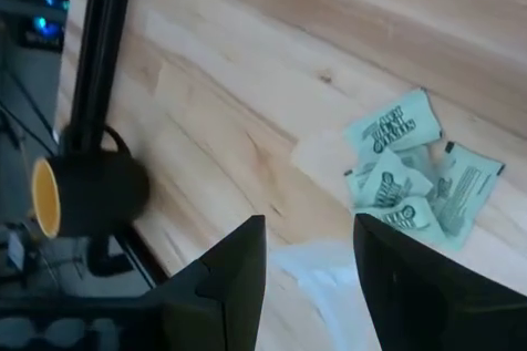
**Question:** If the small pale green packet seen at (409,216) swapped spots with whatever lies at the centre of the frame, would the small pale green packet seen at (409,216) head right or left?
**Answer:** left

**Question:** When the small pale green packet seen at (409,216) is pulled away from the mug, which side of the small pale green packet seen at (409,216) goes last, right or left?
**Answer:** left

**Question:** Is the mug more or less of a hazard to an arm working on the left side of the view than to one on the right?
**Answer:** more

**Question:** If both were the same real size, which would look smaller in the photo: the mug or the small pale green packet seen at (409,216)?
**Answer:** the mug

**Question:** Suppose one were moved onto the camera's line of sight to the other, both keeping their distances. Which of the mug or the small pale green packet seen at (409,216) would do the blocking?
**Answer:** the small pale green packet

